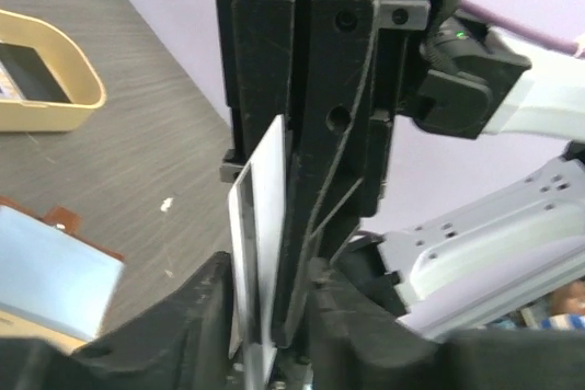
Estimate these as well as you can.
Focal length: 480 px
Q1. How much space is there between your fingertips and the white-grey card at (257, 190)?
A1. 2.9 centimeters

